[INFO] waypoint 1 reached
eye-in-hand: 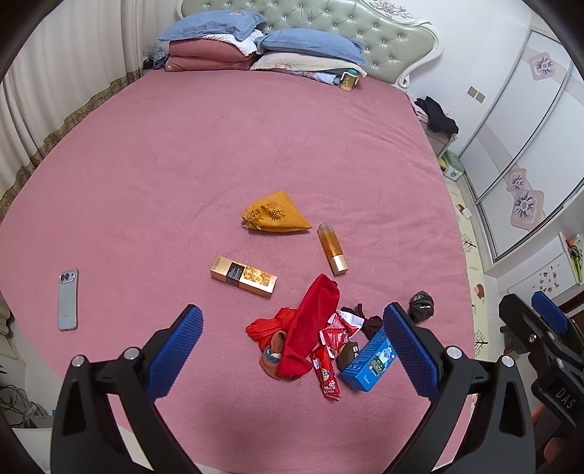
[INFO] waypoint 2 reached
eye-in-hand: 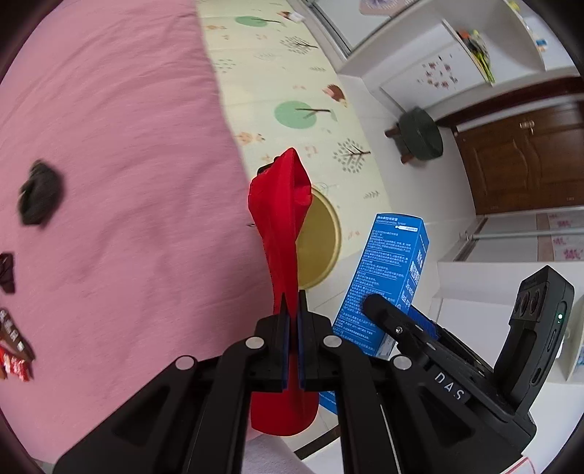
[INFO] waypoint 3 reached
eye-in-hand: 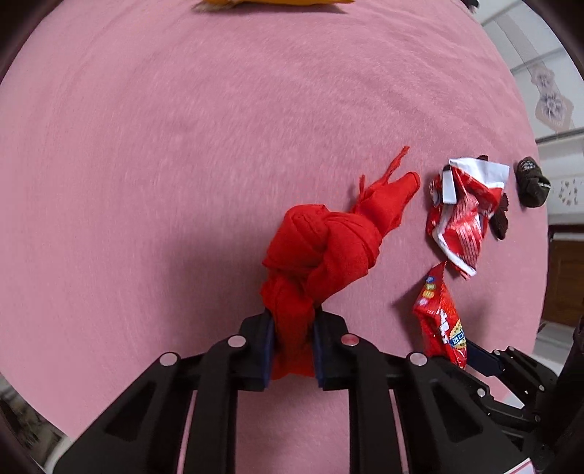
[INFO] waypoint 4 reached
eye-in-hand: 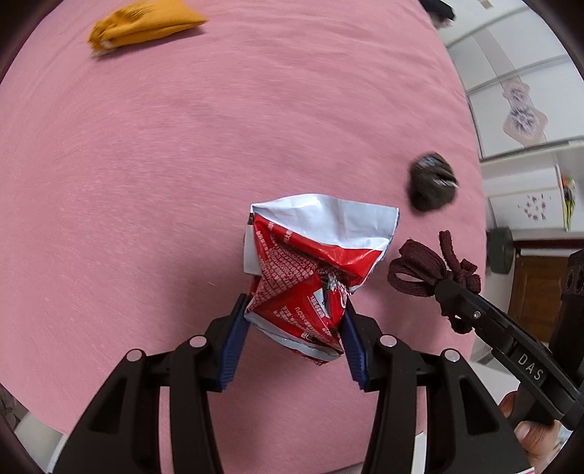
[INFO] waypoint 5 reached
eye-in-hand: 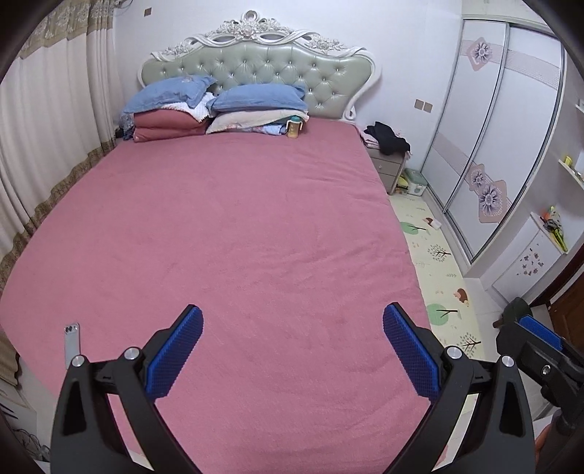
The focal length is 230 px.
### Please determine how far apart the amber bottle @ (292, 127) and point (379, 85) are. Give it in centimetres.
97.9

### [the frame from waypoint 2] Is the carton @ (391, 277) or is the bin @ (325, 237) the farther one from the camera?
bin

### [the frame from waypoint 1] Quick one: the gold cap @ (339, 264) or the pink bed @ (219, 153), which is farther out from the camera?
pink bed

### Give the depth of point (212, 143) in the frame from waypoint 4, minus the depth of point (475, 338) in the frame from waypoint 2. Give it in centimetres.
-79.8

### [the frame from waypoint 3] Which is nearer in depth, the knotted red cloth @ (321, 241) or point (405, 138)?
knotted red cloth @ (321, 241)

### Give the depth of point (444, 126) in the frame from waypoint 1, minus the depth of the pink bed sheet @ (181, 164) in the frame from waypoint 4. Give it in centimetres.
109.1

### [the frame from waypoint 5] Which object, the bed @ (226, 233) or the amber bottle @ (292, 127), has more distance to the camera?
amber bottle

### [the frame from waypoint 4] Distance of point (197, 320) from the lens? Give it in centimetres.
15.9

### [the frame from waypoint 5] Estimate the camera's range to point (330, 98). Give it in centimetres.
152.9

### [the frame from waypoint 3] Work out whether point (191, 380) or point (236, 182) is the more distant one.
point (236, 182)

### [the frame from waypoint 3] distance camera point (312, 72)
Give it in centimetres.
11.9

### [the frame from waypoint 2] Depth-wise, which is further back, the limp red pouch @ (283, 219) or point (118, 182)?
point (118, 182)

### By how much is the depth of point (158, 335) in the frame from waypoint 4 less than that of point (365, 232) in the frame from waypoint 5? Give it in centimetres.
65.0

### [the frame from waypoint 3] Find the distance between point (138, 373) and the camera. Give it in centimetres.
10.1

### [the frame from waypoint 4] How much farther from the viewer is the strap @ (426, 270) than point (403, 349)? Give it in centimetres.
6.9

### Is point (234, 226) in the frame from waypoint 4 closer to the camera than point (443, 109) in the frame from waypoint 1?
Yep.

